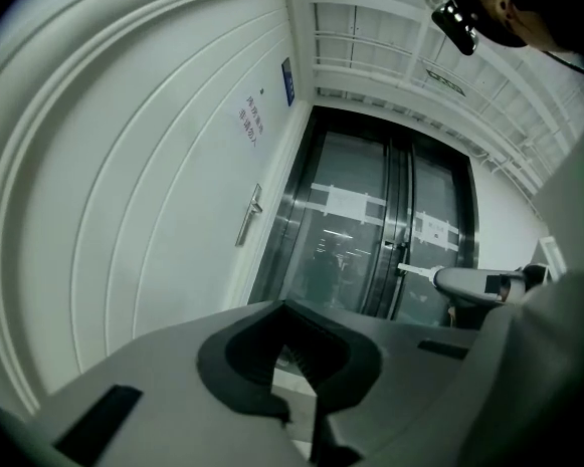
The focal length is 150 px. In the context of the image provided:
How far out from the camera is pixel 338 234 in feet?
3.860

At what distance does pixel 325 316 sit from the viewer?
0.082 meters

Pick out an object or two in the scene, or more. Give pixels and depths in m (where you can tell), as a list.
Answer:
- key [415, 269]
- lock [249, 215]: 0.735 m

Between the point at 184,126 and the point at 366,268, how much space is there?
1.297 metres

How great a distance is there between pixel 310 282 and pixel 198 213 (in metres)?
0.946

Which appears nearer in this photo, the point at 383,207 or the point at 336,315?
the point at 336,315

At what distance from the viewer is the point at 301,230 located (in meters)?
1.207

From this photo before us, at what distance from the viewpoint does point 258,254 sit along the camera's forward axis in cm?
92.2

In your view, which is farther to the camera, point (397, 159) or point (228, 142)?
point (397, 159)

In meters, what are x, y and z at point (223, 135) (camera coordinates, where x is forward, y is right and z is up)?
(0.398, -0.213, 0.312)

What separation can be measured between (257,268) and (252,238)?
1.010 ft

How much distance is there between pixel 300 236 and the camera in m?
1.200

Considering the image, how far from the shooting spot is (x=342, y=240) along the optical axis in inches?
45.84

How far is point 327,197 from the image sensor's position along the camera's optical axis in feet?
4.076

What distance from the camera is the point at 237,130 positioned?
1.483ft

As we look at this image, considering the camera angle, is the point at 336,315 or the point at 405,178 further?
the point at 405,178

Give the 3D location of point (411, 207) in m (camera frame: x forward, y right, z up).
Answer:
(1.112, 1.027, 0.214)

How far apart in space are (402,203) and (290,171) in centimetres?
99.9
